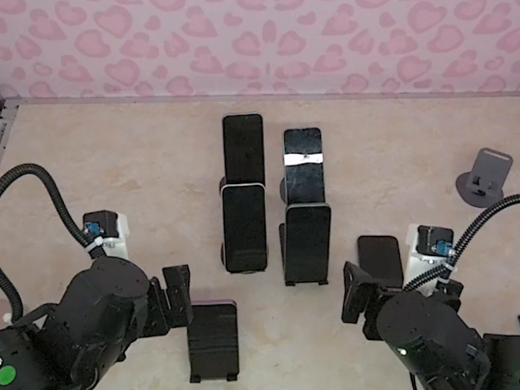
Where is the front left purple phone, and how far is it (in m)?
(211, 333), 0.804 m
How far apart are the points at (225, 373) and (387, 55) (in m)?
0.70
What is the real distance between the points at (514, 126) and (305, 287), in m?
0.59
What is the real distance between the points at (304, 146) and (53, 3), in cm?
53.8
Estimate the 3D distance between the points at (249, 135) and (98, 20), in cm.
38.4
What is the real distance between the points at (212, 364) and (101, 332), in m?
0.36
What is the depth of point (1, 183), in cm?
48.9
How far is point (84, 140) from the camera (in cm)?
117.0
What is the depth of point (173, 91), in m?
1.25
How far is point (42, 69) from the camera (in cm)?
119.3
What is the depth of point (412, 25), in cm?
113.2
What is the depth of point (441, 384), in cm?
54.9
